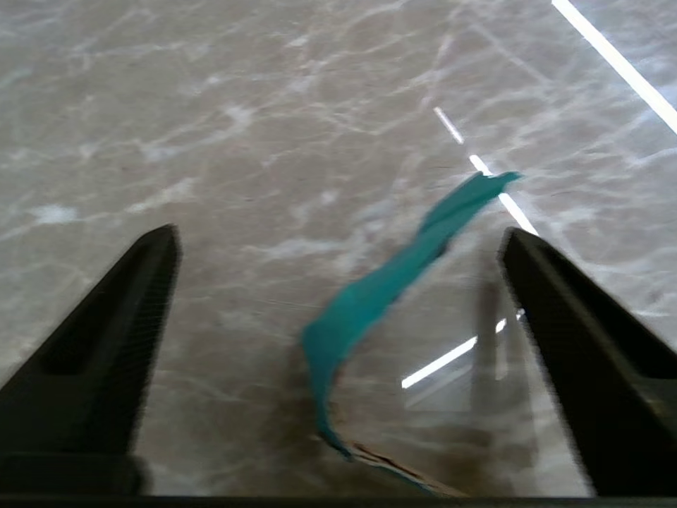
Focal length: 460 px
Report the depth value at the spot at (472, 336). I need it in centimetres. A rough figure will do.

15 cm, roughly.

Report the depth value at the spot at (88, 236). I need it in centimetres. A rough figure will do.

17 cm, roughly.

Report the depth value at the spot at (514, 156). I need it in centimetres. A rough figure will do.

17 cm, roughly.

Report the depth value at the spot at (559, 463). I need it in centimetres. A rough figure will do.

14 cm, roughly.

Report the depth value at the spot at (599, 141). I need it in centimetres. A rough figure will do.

17 cm, roughly.

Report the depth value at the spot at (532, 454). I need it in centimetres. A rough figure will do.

14 cm, roughly.

